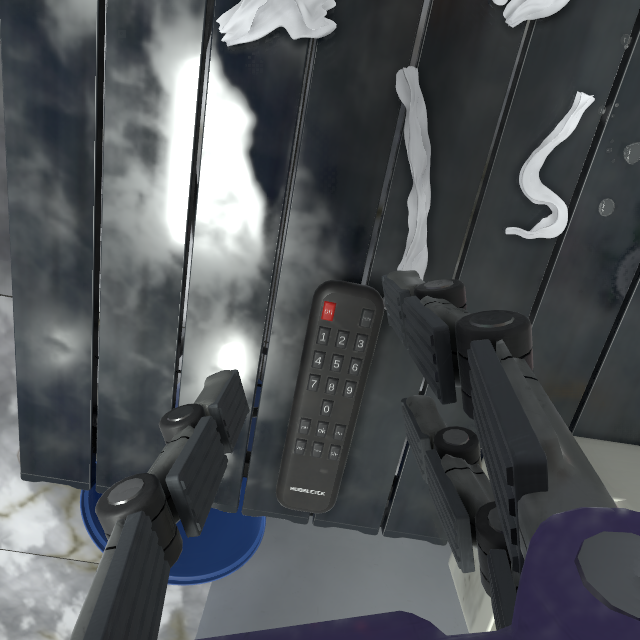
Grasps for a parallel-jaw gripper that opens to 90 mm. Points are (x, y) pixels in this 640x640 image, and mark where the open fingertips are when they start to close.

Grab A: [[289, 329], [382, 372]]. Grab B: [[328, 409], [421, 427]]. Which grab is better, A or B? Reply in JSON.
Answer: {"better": "A", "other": "finger_hits_object"}

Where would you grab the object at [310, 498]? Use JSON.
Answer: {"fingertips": [[277, 393], [372, 409]]}

